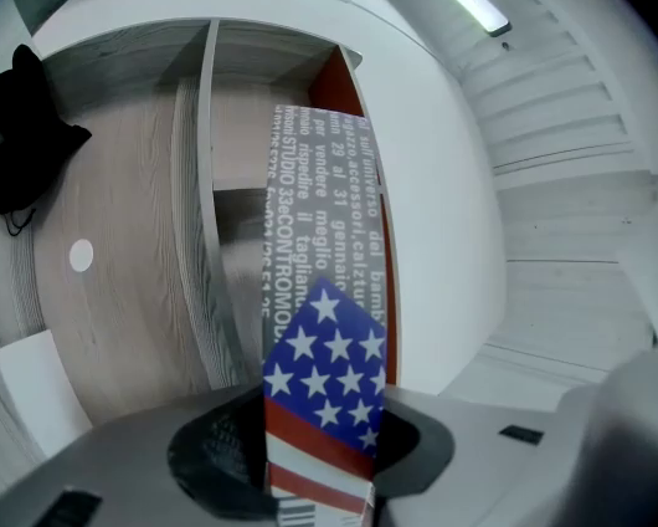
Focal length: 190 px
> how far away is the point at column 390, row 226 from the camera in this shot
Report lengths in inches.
Maybe 10.0 in.
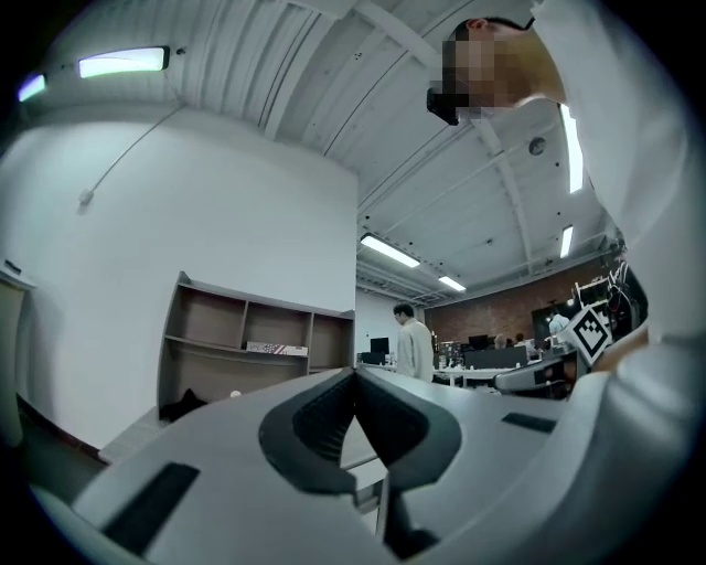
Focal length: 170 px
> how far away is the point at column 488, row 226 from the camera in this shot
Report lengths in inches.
Maybe 90.8 in.
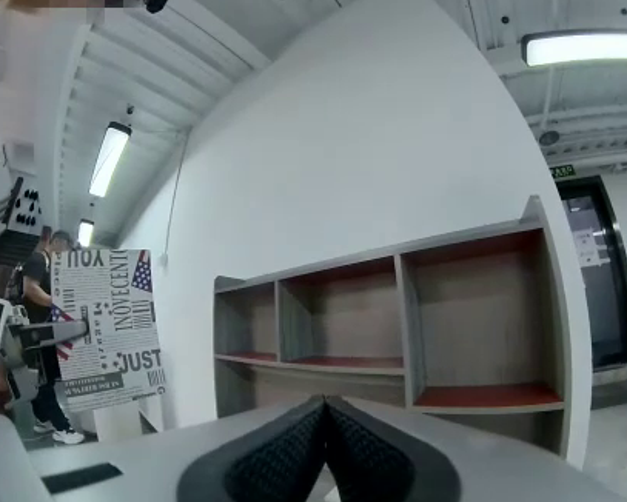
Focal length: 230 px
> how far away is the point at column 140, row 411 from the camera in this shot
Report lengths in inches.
Maybe 62.6 in.
